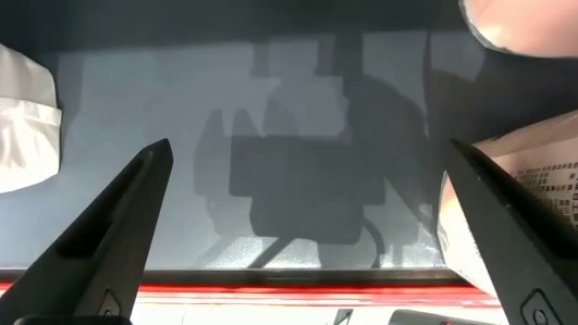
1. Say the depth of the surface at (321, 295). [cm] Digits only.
18.9
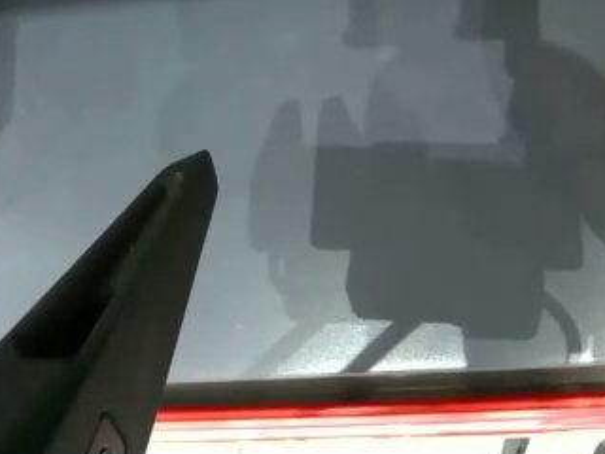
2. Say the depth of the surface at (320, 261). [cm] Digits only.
19.6
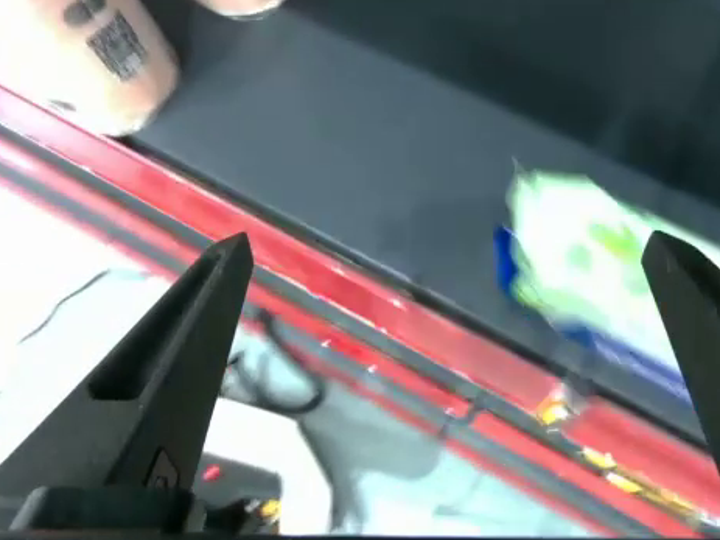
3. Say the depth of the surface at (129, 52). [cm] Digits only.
30.8
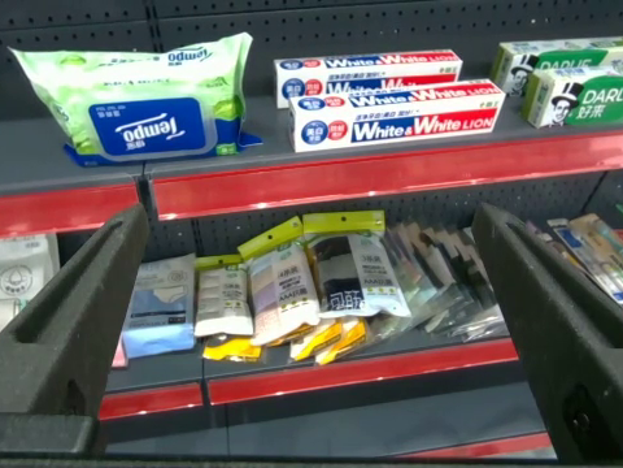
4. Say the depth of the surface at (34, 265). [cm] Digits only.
67.1
